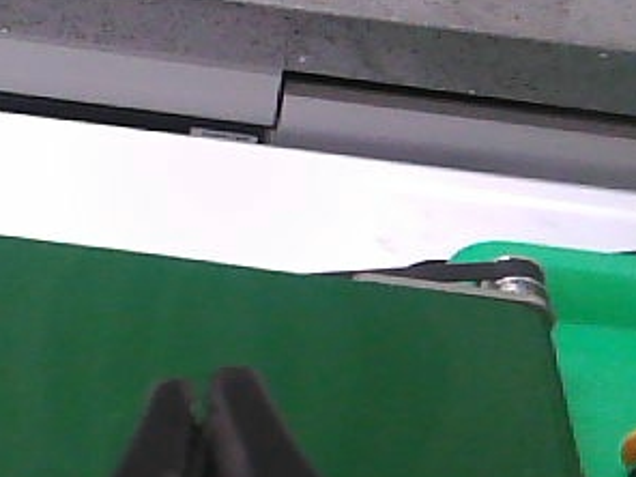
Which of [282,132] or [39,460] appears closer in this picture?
[39,460]

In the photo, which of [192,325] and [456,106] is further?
[456,106]

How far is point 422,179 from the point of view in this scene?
600 millimetres

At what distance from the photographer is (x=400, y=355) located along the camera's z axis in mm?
403

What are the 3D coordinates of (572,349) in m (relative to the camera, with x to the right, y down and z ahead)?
(0.117, 0.051, 0.516)

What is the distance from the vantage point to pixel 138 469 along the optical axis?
9.1cm

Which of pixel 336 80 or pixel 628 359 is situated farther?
pixel 336 80

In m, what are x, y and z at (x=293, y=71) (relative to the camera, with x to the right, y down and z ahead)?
(-0.014, -0.093, 0.588)

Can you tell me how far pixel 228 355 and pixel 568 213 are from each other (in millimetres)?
272

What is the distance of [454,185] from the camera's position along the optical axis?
1.971 feet

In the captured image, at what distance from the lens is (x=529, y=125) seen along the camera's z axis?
60.5cm

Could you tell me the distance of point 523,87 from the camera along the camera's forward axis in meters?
0.567

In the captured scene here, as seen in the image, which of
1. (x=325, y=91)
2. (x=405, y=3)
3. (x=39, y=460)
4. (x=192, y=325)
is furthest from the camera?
(x=325, y=91)

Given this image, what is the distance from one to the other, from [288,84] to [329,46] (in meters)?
0.046

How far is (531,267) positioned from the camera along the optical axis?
0.451 metres

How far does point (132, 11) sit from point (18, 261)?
0.185 meters

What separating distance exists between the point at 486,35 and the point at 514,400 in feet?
0.720

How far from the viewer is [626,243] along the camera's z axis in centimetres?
58.4

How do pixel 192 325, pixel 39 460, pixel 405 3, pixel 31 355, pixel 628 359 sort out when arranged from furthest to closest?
1. pixel 405 3
2. pixel 628 359
3. pixel 192 325
4. pixel 31 355
5. pixel 39 460

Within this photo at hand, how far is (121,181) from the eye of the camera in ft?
1.822

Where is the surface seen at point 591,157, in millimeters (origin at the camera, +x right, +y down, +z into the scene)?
(153, -46, 618)

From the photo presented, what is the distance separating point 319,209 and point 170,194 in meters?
0.079

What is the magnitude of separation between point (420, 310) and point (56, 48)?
27.2cm
